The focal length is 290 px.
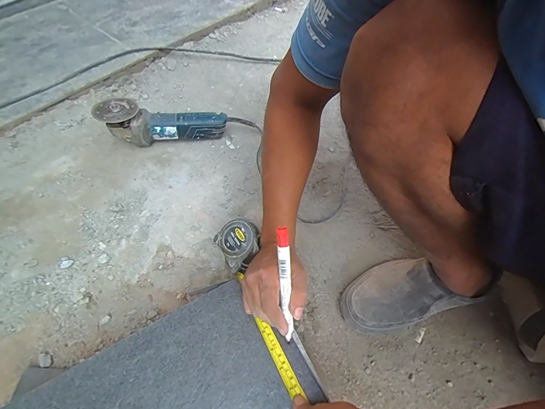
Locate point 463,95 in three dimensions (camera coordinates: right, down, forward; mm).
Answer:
(136, -77, 205)

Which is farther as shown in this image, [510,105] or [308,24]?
[308,24]

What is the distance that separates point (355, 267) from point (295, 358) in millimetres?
222

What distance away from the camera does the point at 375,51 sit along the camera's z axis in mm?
217

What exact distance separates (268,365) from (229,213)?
1.032 feet

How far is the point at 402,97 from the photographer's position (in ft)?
0.701

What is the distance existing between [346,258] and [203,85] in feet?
2.103

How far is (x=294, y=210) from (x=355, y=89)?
217mm

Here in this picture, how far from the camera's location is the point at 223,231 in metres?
0.477

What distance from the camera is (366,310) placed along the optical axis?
18.08 inches

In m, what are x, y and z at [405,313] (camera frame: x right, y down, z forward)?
(0.208, 0.170, 0.452)

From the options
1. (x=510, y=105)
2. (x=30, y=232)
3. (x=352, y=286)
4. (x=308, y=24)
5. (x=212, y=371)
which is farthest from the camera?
(x=30, y=232)

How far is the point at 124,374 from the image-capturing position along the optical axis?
393 millimetres

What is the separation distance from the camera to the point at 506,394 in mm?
429

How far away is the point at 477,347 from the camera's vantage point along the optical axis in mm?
467

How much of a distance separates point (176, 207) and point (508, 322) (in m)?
0.640

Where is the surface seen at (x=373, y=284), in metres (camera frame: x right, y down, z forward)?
(0.169, 0.134, 0.487)

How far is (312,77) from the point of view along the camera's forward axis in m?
0.344

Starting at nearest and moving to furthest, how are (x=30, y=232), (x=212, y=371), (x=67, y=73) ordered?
(x=212, y=371), (x=30, y=232), (x=67, y=73)

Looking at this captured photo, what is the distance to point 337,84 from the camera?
338mm

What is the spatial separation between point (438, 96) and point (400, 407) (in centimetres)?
43.9

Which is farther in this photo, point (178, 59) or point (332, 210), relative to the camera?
point (178, 59)

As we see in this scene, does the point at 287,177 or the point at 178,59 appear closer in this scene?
the point at 287,177
